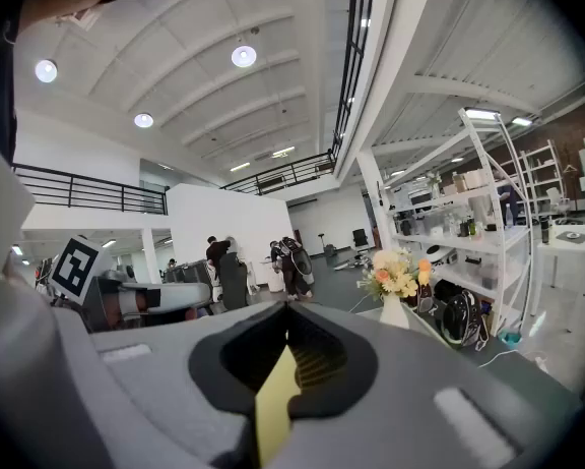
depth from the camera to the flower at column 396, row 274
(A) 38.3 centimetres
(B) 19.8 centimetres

(A) 38.3 centimetres

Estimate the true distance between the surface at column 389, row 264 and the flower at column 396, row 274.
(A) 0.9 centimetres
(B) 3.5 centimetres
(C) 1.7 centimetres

(B) 3.5 centimetres

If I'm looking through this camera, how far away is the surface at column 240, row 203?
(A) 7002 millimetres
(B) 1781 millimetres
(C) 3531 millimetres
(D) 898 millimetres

(C) 3531 millimetres

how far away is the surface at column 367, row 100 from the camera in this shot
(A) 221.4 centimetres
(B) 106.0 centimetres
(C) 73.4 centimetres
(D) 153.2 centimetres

(D) 153.2 centimetres

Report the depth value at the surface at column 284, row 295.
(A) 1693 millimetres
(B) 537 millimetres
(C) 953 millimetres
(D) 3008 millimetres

(D) 3008 millimetres

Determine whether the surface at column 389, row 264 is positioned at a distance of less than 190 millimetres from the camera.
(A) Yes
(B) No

(B) No

